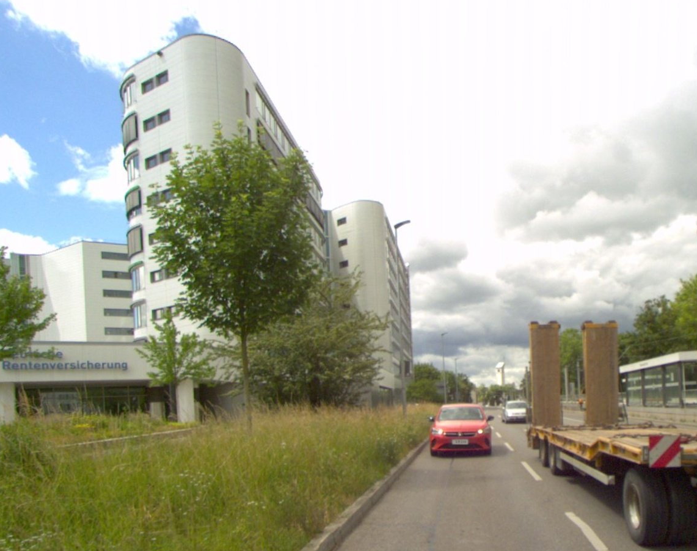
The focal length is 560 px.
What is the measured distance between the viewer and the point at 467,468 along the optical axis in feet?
40.2

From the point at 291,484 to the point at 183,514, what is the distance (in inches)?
71.3

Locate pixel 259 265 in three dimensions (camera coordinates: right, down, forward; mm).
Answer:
(-1704, -113, 12575)

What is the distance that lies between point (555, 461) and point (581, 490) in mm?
945

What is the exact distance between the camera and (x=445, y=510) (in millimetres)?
7769

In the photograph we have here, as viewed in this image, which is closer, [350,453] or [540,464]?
[350,453]

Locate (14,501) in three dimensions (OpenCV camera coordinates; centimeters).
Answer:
(-331, 233, 613)

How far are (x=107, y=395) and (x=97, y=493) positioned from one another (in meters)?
42.7

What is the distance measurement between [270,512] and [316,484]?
5.27ft

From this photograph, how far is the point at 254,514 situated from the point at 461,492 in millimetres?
4485

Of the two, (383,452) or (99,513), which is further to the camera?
(383,452)

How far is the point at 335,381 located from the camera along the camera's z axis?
1895 centimetres

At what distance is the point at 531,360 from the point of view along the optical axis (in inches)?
531

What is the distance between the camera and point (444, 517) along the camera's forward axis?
7361 mm

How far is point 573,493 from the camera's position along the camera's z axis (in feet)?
28.0

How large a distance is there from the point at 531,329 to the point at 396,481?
18.3 ft

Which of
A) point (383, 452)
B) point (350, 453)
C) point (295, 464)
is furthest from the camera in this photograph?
point (383, 452)

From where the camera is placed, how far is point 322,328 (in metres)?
20.2

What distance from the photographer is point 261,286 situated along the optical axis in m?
11.7

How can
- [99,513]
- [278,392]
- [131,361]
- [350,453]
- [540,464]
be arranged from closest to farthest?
1. [99,513]
2. [350,453]
3. [540,464]
4. [278,392]
5. [131,361]

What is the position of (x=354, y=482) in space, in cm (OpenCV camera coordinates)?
(9, 314, 827)

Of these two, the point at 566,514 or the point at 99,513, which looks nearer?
the point at 99,513

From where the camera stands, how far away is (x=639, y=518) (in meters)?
4.94
